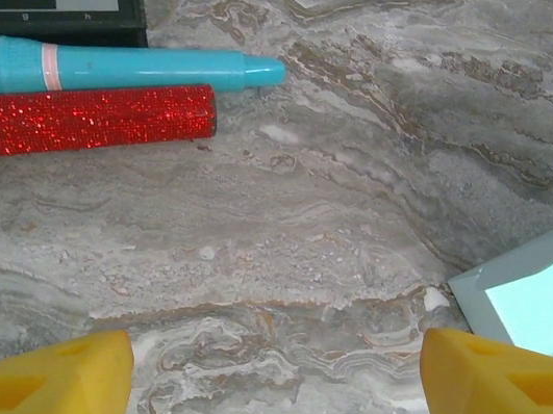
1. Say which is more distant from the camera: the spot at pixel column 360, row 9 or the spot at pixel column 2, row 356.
spot at pixel column 360, row 9
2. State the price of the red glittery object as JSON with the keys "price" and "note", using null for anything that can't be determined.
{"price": null, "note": "The price can't be told from the photo."}
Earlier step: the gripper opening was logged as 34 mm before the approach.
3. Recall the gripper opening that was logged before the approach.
34 mm
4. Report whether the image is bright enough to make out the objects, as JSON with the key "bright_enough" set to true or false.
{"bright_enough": true}
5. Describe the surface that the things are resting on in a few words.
Grey-brown marble-patterned surface
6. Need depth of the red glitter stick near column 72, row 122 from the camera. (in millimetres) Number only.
263
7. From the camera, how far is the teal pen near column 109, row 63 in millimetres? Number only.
281
